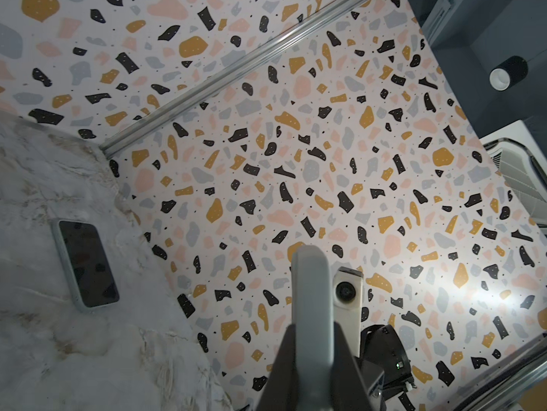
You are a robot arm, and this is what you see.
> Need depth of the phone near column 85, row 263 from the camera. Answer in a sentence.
The phone near column 85, row 263 is at a depth of 42.6 cm.
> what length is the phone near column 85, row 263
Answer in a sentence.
At full length, the phone near column 85, row 263 measures close to 14.9 cm.
